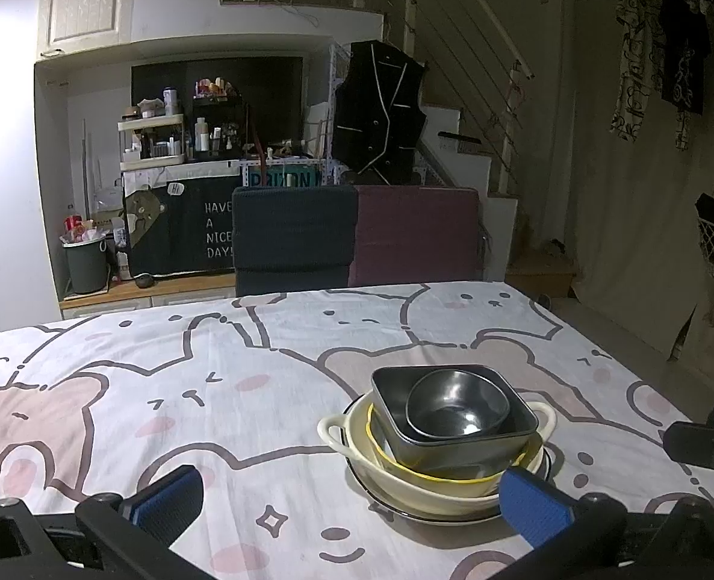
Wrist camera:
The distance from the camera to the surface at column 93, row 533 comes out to 7 cm.
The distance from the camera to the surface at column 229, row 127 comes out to 211 cm.
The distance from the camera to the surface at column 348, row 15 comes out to 191 cm.
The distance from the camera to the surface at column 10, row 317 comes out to 189 cm.
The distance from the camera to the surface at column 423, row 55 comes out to 215 cm.
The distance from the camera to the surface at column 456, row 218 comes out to 234 cm.
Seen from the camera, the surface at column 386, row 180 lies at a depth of 229 cm.
